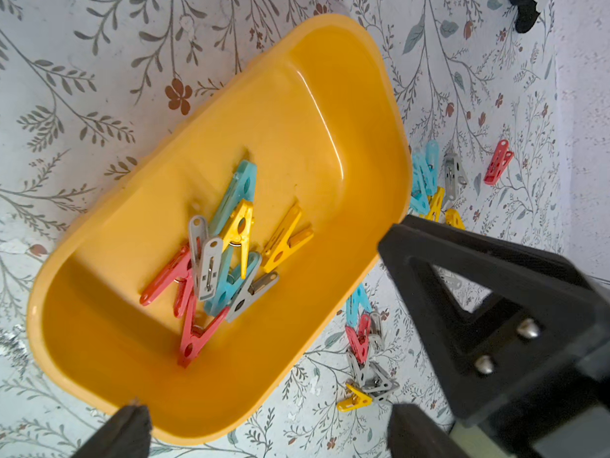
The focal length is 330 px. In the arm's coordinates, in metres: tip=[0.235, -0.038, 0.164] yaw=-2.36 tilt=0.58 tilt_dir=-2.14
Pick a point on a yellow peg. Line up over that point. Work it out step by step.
Yellow peg: at (282, 245)
Going straight down, the gripper lands at: (151, 248)
Offset right in the image ≈ 0.098 m
Offset up in the image ≈ -0.017 m
Image right, in the arm's axes = (cos(yaw), sin(yaw)) = (cos(-2.36), sin(-2.36)) = (-0.710, -0.704)
Image up, in the arm's axes = (-sin(yaw), cos(yaw)) = (0.704, -0.710)
Move = offset right × image right + offset up × image up = 0.098 × (-0.710, -0.704) + (-0.017) × (0.704, -0.710) = (-0.082, -0.057) m
Target = tip + move = (0.235, -0.038) + (-0.082, -0.057) = (0.153, -0.095) m
Distance to move = √((-0.082)² + (-0.057)²) = 0.100 m
Lined up to begin with (within 0.02 m)? 0.100 ≥ 0.02, so no
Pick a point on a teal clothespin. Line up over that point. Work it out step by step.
Teal clothespin: at (243, 183)
Going straight down, the gripper lands at: (151, 248)
Offset right in the image ≈ 0.064 m
Offset up in the image ≈ 0.034 m
Image right, in the arm's axes = (cos(yaw), sin(yaw)) = (cos(-2.36), sin(-2.36)) = (-0.710, -0.704)
Image up, in the arm's axes = (-sin(yaw), cos(yaw)) = (0.704, -0.710)
Move = offset right × image right + offset up × image up = 0.064 × (-0.710, -0.704) + 0.034 × (0.704, -0.710) = (-0.022, -0.069) m
Target = tip + move = (0.235, -0.038) + (-0.022, -0.069) = (0.213, -0.107) m
Distance to move = √((-0.022)² + (-0.069)²) = 0.072 m
Lined up to begin with (within 0.02 m)? 0.072 ≥ 0.02, so no
